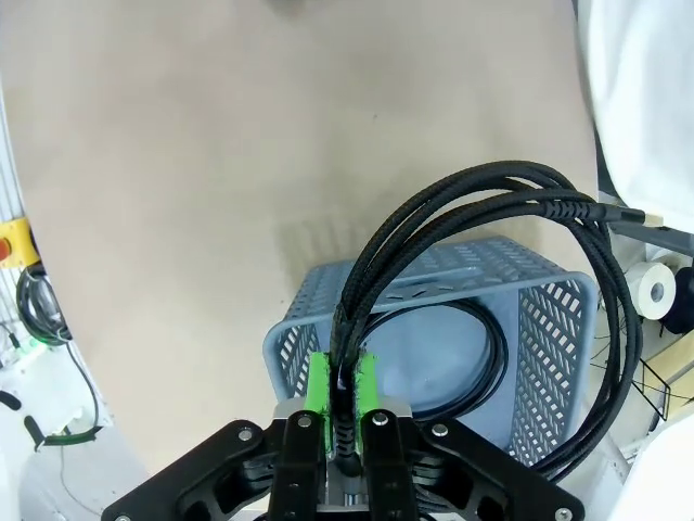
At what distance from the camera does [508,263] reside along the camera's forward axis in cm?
26.6

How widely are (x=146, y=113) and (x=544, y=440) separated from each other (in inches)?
18.86

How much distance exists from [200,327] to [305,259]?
134 mm

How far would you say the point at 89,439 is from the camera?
596 mm

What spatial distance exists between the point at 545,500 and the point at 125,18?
42.9 cm

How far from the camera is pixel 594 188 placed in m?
0.320

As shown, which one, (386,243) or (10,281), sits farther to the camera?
(10,281)

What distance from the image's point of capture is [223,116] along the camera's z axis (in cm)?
30.7

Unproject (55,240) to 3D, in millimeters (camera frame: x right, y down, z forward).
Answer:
(-319, -33, 348)

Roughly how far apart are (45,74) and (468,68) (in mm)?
418

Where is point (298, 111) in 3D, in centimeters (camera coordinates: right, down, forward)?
(-3.9, -13.1, 30.5)

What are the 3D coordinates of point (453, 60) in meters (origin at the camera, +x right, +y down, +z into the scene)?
(0.090, -0.175, 0.287)

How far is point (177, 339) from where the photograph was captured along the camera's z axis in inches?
15.19

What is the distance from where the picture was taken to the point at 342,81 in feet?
0.972

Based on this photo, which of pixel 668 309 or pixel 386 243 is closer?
pixel 386 243

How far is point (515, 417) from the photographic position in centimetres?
40.2

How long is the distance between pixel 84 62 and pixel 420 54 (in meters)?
0.318

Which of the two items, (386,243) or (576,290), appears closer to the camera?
(386,243)

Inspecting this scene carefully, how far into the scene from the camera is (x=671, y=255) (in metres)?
1.179

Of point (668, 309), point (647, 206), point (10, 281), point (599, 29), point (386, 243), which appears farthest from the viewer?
point (668, 309)

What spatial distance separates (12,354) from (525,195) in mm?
798

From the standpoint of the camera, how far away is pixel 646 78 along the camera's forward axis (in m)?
0.226

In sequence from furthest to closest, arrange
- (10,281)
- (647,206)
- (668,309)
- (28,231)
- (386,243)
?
(668,309) > (10,281) > (28,231) > (647,206) > (386,243)
